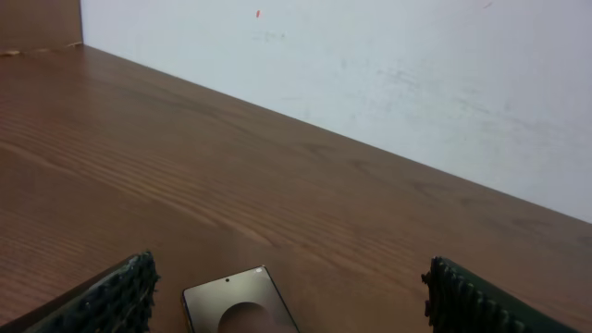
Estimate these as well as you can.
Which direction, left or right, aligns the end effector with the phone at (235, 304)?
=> Left
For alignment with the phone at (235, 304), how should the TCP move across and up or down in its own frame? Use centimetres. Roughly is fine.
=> Left 5 centimetres; down 13 centimetres
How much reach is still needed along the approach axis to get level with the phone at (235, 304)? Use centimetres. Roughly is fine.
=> 10 centimetres
